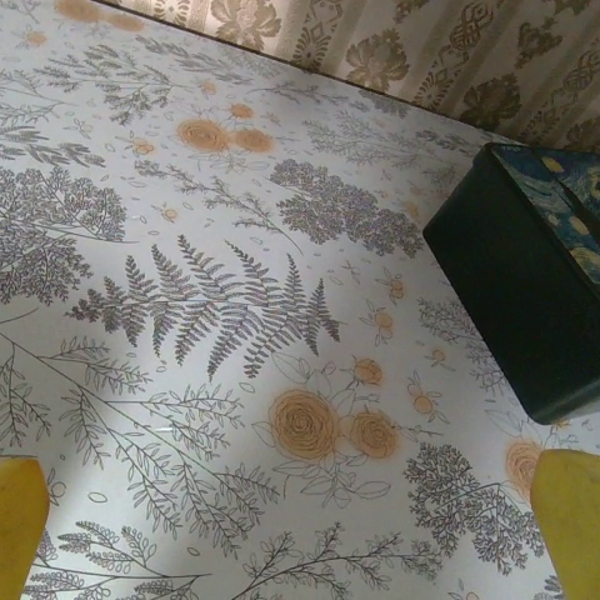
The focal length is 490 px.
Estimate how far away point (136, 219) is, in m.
0.308
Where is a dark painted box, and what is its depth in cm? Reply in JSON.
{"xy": [551, 243], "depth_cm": 29.0}
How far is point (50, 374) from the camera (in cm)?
23.4
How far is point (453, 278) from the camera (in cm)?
36.7
